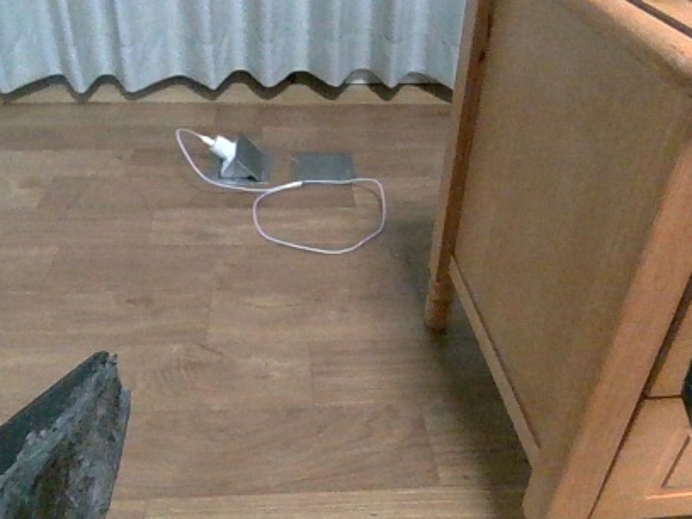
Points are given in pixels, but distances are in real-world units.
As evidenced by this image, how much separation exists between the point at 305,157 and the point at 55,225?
50.3 cm

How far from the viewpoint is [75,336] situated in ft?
2.99

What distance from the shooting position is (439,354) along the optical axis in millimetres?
916

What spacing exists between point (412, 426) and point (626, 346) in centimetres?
40.7

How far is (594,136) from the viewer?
0.45m

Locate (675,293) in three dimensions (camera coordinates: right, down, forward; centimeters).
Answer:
(20.1, 2.1, 41.6)

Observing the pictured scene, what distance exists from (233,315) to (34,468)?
2.944 feet

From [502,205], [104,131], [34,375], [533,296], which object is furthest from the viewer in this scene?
[104,131]

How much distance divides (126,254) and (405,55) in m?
0.88

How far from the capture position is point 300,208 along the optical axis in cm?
121.2

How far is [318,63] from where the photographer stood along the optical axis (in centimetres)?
163.1

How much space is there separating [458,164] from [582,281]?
32.2 centimetres

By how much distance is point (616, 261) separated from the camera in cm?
42.8

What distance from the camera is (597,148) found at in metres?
0.45

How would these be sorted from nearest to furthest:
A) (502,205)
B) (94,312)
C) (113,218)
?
(502,205), (94,312), (113,218)

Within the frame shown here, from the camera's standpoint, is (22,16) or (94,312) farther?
(22,16)

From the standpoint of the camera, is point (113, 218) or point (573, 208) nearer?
point (573, 208)

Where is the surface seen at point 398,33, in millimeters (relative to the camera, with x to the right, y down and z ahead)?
(124, -532, 1585)

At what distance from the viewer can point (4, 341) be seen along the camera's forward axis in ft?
2.94

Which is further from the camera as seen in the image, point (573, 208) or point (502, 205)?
point (502, 205)

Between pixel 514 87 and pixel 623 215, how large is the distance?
0.746 feet

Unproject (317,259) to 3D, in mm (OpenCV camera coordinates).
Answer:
(-46, -1, 1083)

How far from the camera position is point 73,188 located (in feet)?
4.05
